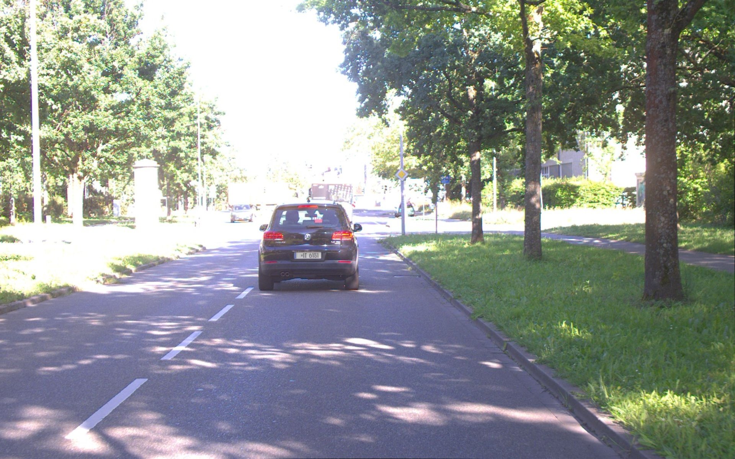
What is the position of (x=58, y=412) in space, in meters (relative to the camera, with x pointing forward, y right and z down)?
(9.79, -2.29, 1.39)

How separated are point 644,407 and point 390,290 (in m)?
15.0

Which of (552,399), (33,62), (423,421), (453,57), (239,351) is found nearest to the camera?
(423,421)

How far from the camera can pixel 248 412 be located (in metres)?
9.84

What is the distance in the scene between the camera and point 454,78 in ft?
120

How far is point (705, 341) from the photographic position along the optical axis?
43.0 ft

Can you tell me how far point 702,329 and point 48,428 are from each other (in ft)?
26.2

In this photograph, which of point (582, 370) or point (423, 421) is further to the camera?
point (582, 370)

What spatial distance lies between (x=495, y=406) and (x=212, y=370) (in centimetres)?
325

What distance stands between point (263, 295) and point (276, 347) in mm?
8047

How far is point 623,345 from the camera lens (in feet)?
40.4

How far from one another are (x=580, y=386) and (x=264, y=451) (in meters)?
3.21

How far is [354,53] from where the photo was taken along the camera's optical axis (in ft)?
135

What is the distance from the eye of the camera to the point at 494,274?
24.4m

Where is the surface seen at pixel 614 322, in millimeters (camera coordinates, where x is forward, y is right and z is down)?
(15175, 2888, 1122)

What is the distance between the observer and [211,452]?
8.16 meters

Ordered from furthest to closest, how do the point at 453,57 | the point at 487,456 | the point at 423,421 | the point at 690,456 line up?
the point at 453,57, the point at 423,421, the point at 487,456, the point at 690,456

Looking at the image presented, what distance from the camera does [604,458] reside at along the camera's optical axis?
800cm

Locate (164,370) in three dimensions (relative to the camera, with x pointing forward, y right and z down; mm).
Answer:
(12134, -1857, 1342)

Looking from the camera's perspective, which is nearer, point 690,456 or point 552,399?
point 690,456

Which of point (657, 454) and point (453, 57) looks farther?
point (453, 57)

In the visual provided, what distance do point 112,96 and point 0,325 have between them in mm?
31607

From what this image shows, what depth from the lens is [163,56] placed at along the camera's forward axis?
49.2 m
